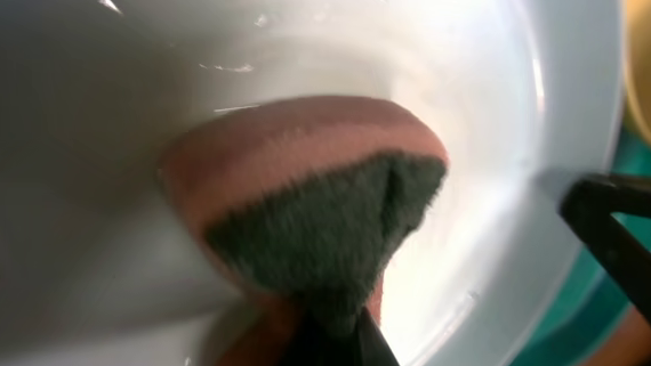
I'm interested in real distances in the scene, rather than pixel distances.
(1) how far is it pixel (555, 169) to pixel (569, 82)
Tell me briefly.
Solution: The straight-line distance between pixel (555, 169) and pixel (569, 82) is 3.1 cm.
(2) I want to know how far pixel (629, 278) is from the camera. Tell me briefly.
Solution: Pixel (629, 278) lies at roughly 11.2 cm from the camera.
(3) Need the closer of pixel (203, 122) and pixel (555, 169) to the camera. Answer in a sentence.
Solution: Measured from the camera, the closer of pixel (203, 122) and pixel (555, 169) is pixel (203, 122).
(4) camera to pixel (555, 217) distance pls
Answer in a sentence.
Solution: Seen from the camera, pixel (555, 217) lies at a depth of 13.4 cm.
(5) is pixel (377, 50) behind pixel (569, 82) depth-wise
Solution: nope
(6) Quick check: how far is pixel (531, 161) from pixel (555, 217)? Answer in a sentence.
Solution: Pixel (555, 217) lies at a distance from pixel (531, 161) of about 2.7 cm.
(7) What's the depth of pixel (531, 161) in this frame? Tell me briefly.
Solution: From the lens, pixel (531, 161) is about 12.4 cm away.
